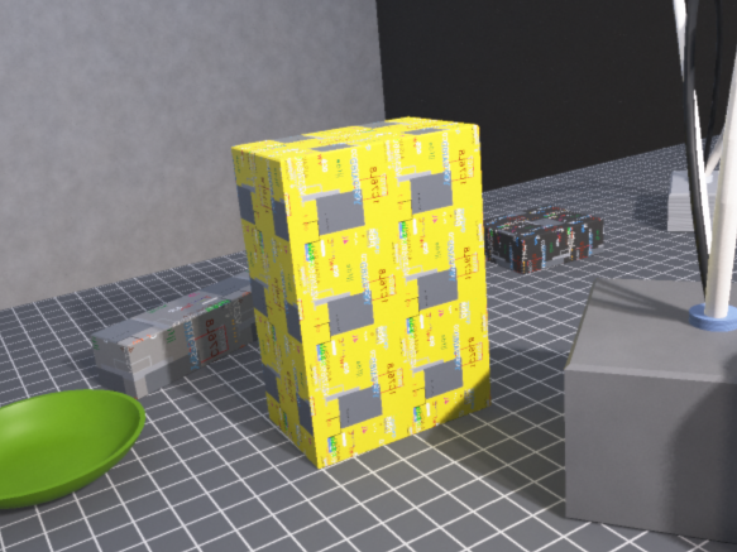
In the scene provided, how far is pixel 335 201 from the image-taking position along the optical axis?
14.22 inches

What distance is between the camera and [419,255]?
392 millimetres

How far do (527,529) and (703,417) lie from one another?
0.088 meters

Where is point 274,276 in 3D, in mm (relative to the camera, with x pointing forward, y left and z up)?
(384, 46, 0)

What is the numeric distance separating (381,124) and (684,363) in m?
0.203

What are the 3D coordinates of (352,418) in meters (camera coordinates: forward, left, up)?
(0.396, 0.008, -0.072)

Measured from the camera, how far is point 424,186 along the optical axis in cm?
38.3

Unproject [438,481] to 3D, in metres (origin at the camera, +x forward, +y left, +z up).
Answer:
(0.375, -0.033, -0.099)

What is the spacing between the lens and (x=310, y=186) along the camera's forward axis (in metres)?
0.353

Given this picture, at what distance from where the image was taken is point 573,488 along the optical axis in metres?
0.333

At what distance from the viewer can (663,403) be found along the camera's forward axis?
30.6 cm

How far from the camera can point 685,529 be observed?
0.320 m

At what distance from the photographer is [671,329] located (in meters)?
0.340

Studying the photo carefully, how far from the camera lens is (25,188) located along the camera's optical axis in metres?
2.663

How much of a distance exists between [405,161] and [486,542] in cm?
17.7
